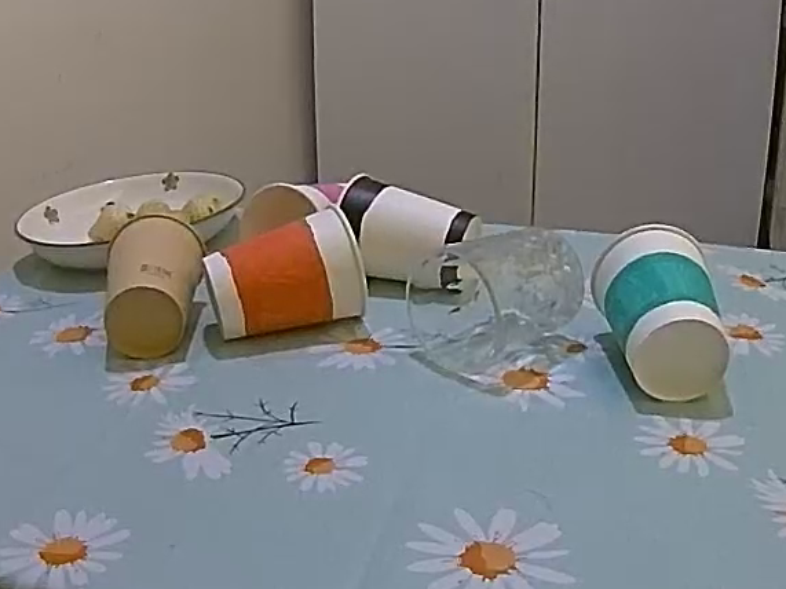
<question>Horizontally in the camera view, the space between the orange-sleeved cup at (x=291, y=277) and the brown paper cup at (x=153, y=264) lies on which side of the brown paper cup at (x=153, y=264), right or left?</question>
<answer>right</answer>
<question>For a person facing the camera, which one is on their right, the teal-sleeved cup at (x=650, y=277) or the brown paper cup at (x=153, y=264)?</question>
<answer>the brown paper cup</answer>
<question>In standard pixel coordinates, does the teal-sleeved cup at (x=650, y=277) have a larger x-coordinate than the orange-sleeved cup at (x=291, y=277)?</question>
<answer>yes</answer>
